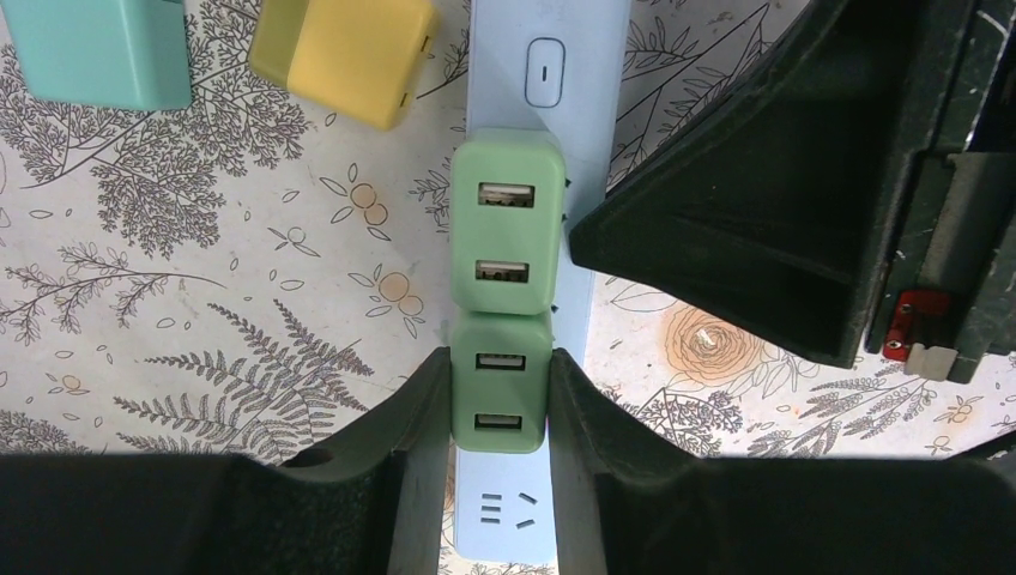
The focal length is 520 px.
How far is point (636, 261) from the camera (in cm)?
14.5
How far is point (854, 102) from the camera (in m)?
0.091
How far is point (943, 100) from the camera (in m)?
0.076
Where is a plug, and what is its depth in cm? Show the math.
Pixel: (509, 161)
Opposite edges: (451, 217), (561, 224)
Size in the image = sqrt((561 - 451)^2 + (224 - 217)^2) = 110 px
Real size ≈ 2.5 cm
Distance = focal length * real size / size in the image = 520 * 2.5 / 110 = 11.8 cm
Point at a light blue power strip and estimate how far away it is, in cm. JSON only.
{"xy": [544, 42], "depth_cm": 14.2}
